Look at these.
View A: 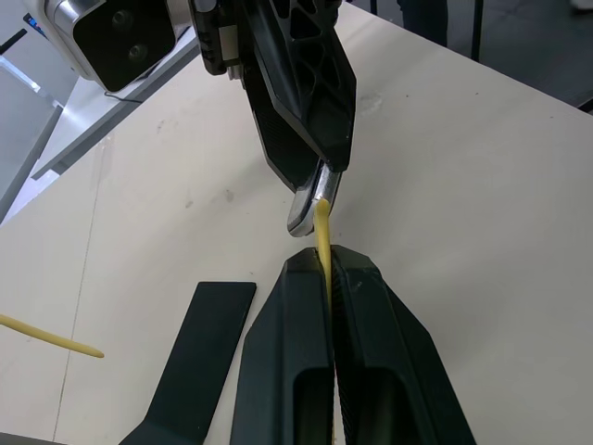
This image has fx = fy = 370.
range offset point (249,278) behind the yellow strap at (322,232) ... 16.7 cm
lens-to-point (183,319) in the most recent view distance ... 26.6 cm
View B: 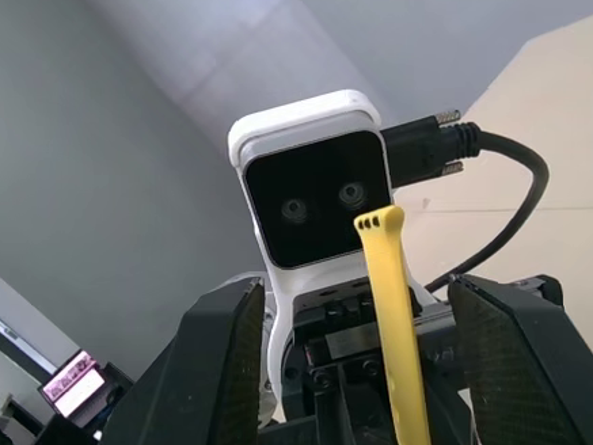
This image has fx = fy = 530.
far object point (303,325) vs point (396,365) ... Point (303,325)
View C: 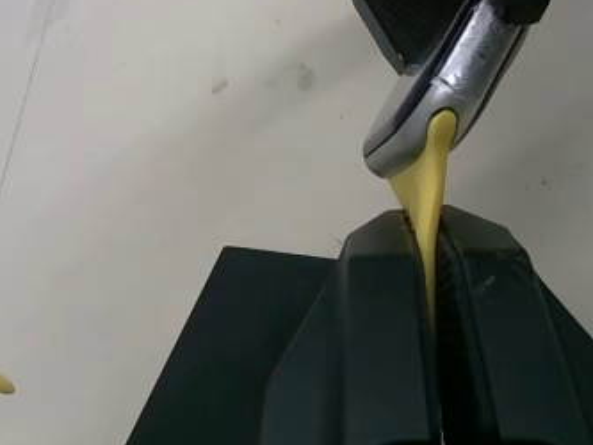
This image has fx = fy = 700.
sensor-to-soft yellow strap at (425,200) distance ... 8.5 cm
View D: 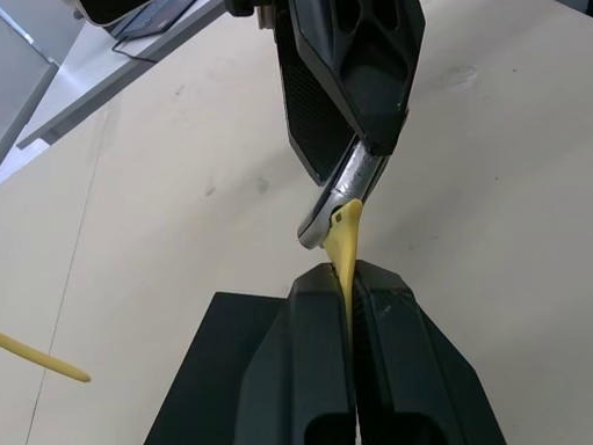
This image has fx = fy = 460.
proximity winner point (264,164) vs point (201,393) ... Point (201,393)
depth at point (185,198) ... 37.2 cm
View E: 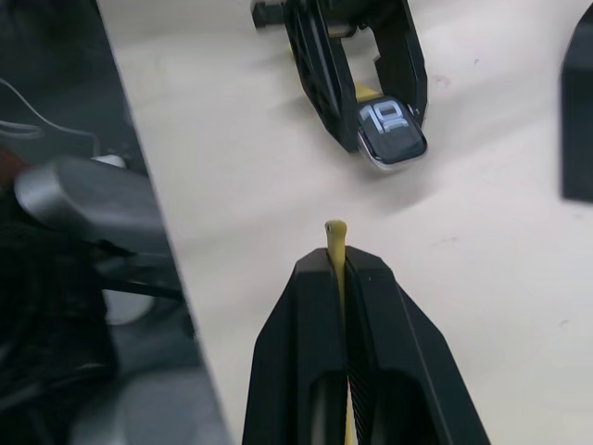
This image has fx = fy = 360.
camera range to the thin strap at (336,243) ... 8.7 cm
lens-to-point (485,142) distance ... 21.8 cm
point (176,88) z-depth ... 24.4 cm
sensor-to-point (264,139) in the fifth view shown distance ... 22.3 cm
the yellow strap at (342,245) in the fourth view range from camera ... 8.9 cm
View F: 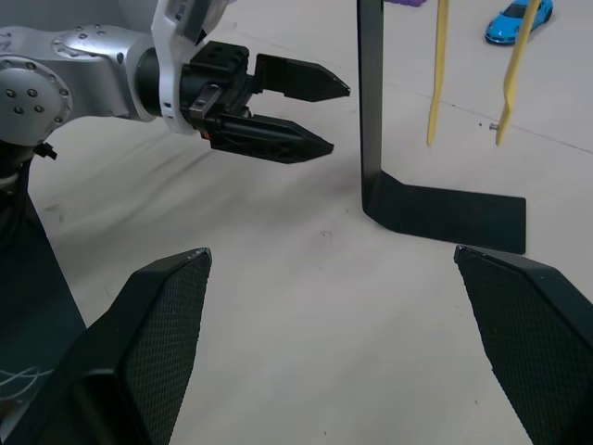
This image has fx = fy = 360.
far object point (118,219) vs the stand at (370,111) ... Point (118,219)
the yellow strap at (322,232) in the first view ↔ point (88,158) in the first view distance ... 68.5 cm
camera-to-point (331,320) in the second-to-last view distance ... 6.5 cm
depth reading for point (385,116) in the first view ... 27.4 cm
